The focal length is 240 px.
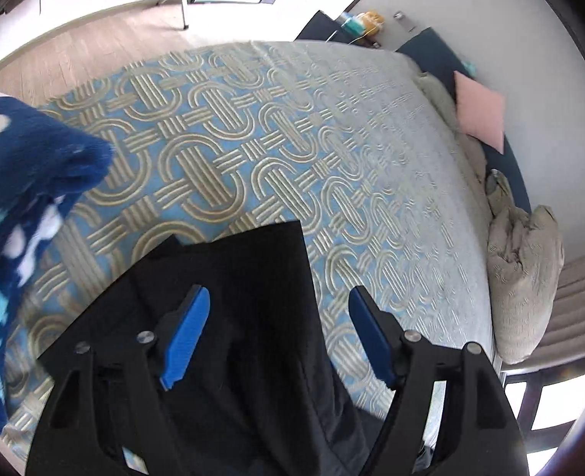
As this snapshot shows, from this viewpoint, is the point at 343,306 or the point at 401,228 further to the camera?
the point at 401,228

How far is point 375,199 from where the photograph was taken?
1.004 feet

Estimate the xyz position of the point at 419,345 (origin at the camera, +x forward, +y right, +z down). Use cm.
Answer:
(7.2, 4.7, 4.0)

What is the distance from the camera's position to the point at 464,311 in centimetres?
42.1

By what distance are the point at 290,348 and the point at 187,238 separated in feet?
0.387

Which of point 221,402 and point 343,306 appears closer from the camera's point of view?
point 221,402

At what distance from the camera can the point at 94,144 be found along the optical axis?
89 millimetres

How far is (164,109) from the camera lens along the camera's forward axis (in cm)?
17.7

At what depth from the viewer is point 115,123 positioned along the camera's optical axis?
0.147 meters

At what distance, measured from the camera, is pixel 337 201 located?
0.868 ft

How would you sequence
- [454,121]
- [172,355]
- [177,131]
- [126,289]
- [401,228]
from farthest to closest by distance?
[454,121], [401,228], [177,131], [126,289], [172,355]

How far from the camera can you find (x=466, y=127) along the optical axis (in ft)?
2.941

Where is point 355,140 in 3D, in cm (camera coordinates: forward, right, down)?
(32.2, 9.4, -14.3)

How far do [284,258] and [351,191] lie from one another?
14.1 centimetres

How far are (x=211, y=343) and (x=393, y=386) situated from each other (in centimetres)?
13.4

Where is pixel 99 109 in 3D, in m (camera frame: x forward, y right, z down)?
(0.139, -0.177, -0.119)

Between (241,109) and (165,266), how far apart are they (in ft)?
0.590

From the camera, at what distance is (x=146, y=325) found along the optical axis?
129 millimetres

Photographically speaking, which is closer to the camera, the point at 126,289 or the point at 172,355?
the point at 172,355

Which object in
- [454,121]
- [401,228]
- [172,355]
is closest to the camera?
[172,355]

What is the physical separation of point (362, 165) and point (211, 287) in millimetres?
256

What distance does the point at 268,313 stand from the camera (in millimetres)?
181

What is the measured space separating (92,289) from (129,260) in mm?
38
